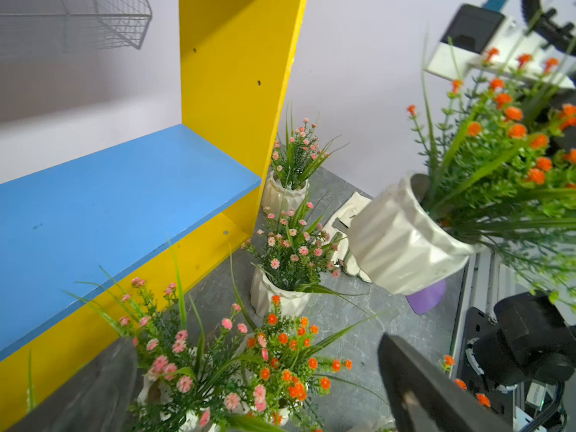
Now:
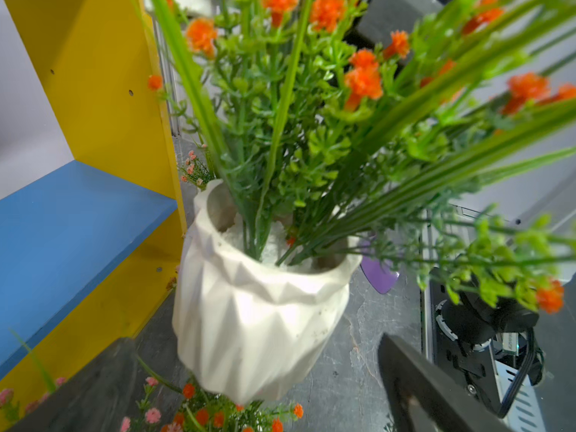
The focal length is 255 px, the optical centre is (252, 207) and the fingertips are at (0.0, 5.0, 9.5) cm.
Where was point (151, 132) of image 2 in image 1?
[263, 118]
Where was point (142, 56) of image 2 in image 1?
[284, 57]
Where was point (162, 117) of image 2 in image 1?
[278, 108]
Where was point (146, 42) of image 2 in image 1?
[290, 46]
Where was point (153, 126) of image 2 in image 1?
[267, 114]
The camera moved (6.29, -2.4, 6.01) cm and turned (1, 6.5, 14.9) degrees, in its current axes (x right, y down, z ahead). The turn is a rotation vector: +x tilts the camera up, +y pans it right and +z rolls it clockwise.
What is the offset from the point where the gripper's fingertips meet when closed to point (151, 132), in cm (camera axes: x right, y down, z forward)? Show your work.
In image 1: (263, 118)
Lens distortion: small
Without the rotation = (263, 118) rotated by (-1, -6.5, -14.9) degrees = (212, 126)
Parallax in x = 212 - 151 = 61 px
Pixels from centre = 212 - 252 = -40 px
Depth = (focal length * move right - pixels from centre * move ahead) / parallax = (255 * 6.29 - (-40) * 6.01) / 61 = (1603.95 - (-240.4)) / 61 = 1844.35 / 61 = 30.2 cm
Right of the camera ~ -12.0 cm
Down from the camera ~ -8.4 cm
From the fingertips = (right, down, depth) - fingertips = (-12.0, -8.4, 30.2) - (0.0, 5.0, 9.5) = (-12.0, -13.4, 20.7) cm
Between the fingers? no
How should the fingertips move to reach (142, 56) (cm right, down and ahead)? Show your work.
In image 1: (284, 57)
Lens distortion: small
Without the rotation = (284, 57) rotated by (-1, -6.5, -14.9) degrees = (216, 63)
Parallax in x = 216 - 142 = 74 px
Pixels from centre = 216 - 252 = -36 px
Depth = (focal length * move right - pixels from centre * move ahead) / parallax = (255 * 6.29 - (-36) * 6.01) / 74 = (1603.95 - (-216.36)) / 74 = 1820.31 / 74 = 24.6 cm
Right of the camera ~ -10.6 cm
Down from the camera ~ -13.7 cm
From the fingertips = (right, down, depth) - fingertips = (-10.6, -13.7, 24.6) - (0.0, 5.0, 9.5) = (-10.6, -18.7, 15.1) cm
Between the fingers? no
